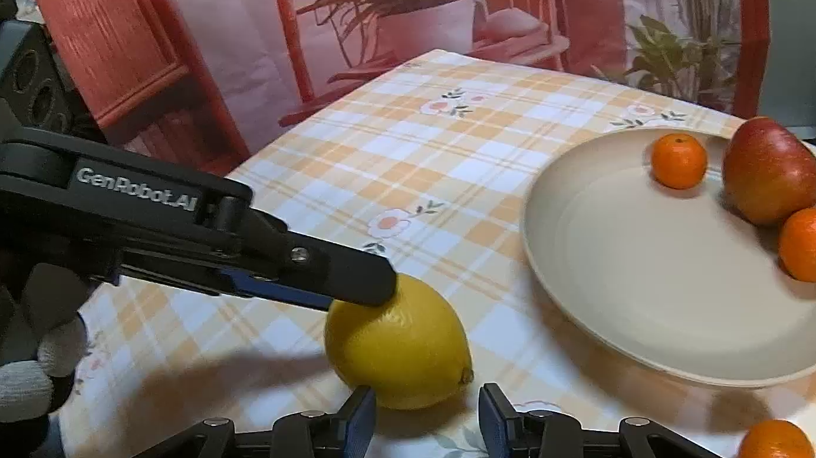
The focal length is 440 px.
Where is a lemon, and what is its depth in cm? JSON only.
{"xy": [406, 348], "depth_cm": 15.8}
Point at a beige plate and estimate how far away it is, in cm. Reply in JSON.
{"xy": [661, 274], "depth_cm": 20.6}
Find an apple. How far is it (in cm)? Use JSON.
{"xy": [773, 178], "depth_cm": 17.3}
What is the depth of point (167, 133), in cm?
55.3
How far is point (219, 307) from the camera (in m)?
0.279
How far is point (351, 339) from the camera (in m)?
0.161
